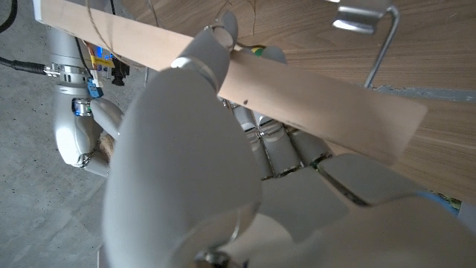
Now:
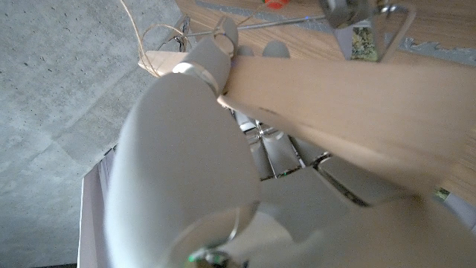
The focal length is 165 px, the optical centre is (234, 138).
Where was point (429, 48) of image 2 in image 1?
[386, 89]
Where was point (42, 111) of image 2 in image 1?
[66, 188]
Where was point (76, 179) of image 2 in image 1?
[91, 253]
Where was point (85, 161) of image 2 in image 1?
[100, 232]
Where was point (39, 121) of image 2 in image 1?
[61, 199]
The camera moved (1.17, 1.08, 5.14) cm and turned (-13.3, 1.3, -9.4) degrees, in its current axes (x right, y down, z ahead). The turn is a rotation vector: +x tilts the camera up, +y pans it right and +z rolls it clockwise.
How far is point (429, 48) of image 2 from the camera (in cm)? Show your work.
In image 1: (386, 89)
Lens distortion: small, but non-square pixels can throw off triangulation
Depth by eye ~ 21.9 cm
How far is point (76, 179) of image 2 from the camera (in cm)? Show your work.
In image 1: (91, 253)
Lens distortion: small, but non-square pixels can throw off triangulation
Depth by eye ~ 88.3 cm
